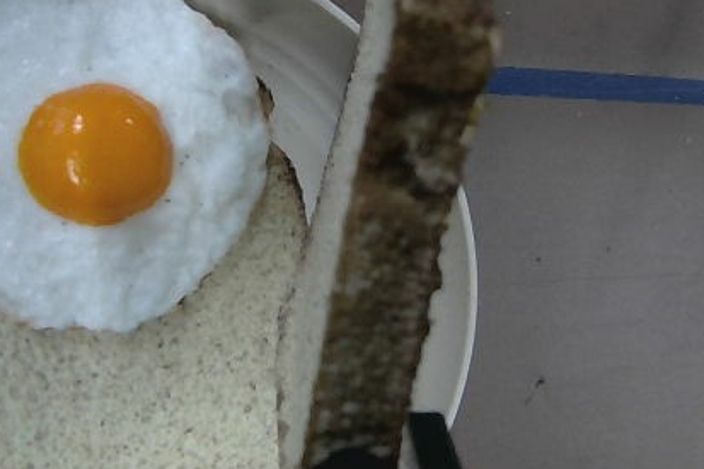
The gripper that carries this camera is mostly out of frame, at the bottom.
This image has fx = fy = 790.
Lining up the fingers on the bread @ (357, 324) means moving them 0.006 m to the left and 0.036 m up.
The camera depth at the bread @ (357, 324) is 0.131 m.
